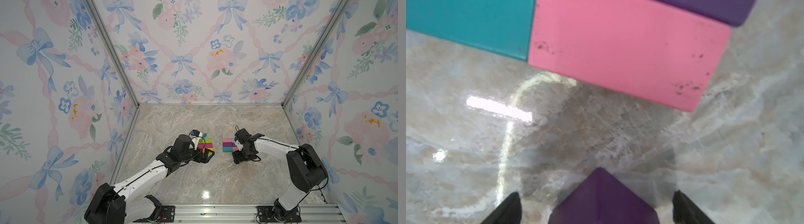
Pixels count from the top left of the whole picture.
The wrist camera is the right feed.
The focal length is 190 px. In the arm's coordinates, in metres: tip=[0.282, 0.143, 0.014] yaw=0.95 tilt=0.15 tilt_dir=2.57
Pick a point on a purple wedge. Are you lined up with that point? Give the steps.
Purple wedge: pixel (602, 220)
Spot straight below the gripper: (600, 202)
Offset right in the picture ~ 0.000 m
Offset up in the picture ~ 0.015 m, after correcting for the viewing angle (in raw pixels, the point is below the landing spot)
Picture right, in the arm's axes = (cos(yaw), sin(yaw)) = (cos(0.95), sin(0.95)) = (0.582, 0.813)
Picture up, in the arm's axes = (-sin(yaw), cos(yaw)) = (-0.813, 0.582)
Move = offset right * picture right + offset up * picture up = 0.000 * (0.582, 0.813) + 0.015 * (-0.813, 0.582) = (-0.012, 0.009) m
New position = tip + move = (0.282, 0.143) + (-0.012, 0.009) = (0.270, 0.152) m
Distance to move = sqrt((-0.012)**2 + 0.009**2) = 0.015 m
Lined up (within 0.02 m)? 0.015 < 0.02, so yes
